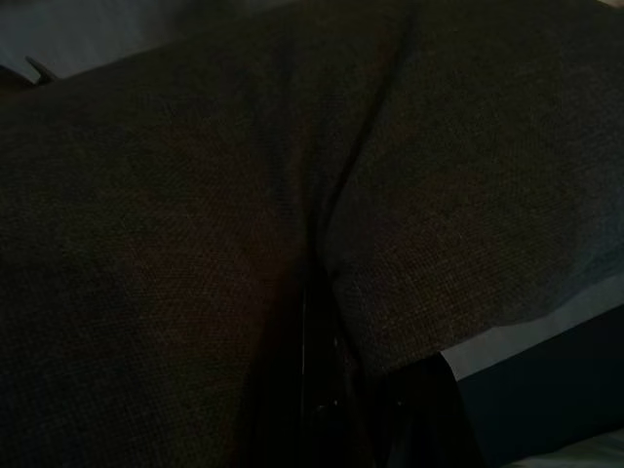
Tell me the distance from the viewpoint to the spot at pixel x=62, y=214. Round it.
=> That's 8 cm.
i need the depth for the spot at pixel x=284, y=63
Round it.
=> Roughly 11 cm from the viewpoint.
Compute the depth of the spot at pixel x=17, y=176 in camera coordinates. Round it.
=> I'd say 8 cm.
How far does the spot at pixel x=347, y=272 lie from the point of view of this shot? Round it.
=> Its depth is about 8 cm.
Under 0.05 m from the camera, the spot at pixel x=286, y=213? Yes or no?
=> No
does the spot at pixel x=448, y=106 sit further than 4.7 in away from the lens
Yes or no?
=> No
